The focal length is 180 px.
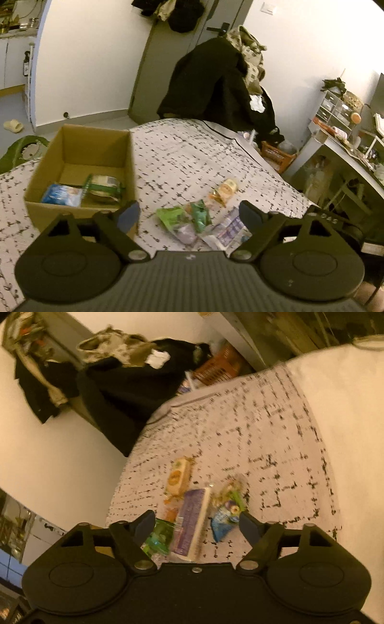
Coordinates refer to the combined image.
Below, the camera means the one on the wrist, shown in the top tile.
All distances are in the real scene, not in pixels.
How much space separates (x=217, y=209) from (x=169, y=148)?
22.4 centimetres

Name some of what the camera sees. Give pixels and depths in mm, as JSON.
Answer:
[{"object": "green-edged packet", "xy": [104, 189], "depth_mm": 282}, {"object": "yellow-orange packet", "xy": [226, 189], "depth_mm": 390}, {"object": "blue packet", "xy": [63, 194], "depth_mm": 194}, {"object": "cluttered white desk", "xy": [343, 144], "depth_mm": 460}, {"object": "orange basket", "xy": [276, 156], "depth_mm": 594}, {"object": "brown cardboard box", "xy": [79, 154], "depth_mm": 321}]

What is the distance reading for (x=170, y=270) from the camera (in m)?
0.051

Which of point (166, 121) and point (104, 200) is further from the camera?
point (166, 121)

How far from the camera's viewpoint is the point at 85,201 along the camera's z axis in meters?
0.270

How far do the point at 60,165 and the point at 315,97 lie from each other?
1.104 meters

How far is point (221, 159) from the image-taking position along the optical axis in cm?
51.9

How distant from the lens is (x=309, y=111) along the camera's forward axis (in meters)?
0.794

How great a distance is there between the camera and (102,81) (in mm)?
1180

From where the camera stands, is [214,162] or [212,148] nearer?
[214,162]

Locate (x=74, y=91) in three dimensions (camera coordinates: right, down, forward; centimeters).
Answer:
(-84.5, -49.4, 102.6)

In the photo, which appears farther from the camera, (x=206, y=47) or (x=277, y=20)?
(x=277, y=20)

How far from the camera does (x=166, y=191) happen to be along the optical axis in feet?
1.208

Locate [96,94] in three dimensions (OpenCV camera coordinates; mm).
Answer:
(-747, -517, 1204)

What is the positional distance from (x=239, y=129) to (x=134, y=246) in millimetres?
726

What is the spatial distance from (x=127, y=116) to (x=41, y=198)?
1537mm

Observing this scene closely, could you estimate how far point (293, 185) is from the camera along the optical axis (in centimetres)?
86.3

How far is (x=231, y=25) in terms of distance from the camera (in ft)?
2.877
